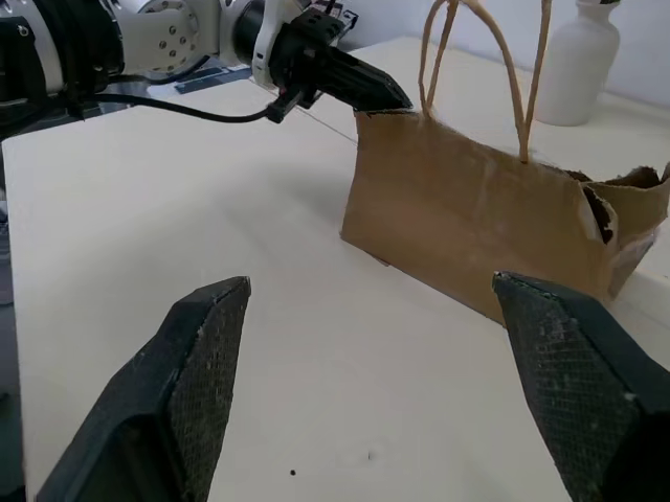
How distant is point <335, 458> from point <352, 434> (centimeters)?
1.7 cm
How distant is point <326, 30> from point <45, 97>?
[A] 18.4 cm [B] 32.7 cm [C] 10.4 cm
[A]
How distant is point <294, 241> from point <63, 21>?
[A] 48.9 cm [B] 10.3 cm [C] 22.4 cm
[C]
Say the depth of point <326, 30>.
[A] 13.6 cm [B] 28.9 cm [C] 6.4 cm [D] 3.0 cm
[B]
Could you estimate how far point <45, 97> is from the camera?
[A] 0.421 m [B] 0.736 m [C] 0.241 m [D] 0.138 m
[C]
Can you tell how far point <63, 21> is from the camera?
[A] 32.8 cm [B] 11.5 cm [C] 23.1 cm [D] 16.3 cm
[C]
